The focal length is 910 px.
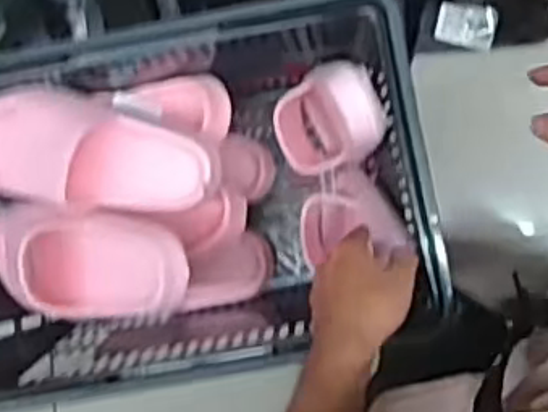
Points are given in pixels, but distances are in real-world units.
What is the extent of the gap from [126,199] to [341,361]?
31.9cm

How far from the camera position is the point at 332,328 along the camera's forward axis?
0.680 m

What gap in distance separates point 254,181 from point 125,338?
226 mm

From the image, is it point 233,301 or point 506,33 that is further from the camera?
point 506,33

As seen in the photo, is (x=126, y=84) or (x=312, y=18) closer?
(x=312, y=18)

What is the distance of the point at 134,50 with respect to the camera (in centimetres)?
88.6

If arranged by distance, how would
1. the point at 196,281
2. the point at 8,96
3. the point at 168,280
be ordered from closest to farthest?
the point at 168,280 → the point at 8,96 → the point at 196,281

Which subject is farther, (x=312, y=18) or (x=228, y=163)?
(x=228, y=163)

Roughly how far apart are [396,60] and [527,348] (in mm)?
283

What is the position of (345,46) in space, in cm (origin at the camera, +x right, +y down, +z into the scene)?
(7.4, -16.7, 93.9)

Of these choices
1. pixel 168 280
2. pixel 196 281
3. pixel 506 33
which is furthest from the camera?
pixel 506 33

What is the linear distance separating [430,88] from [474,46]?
0.658 metres

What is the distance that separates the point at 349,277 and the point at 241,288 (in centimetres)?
35.0

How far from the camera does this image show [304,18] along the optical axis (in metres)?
0.870

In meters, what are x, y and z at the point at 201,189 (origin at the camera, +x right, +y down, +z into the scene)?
(-0.071, -0.017, 0.899)

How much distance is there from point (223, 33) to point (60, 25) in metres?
0.662

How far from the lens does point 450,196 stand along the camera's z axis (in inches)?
84.35

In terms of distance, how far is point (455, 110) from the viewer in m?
2.073

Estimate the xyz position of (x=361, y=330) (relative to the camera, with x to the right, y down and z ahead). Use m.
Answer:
(0.063, 0.089, 0.671)

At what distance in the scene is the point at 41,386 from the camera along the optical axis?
36.24 inches

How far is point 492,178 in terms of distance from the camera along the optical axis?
6.847 ft

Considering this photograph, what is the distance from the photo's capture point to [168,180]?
88.5cm

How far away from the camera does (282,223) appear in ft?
3.654
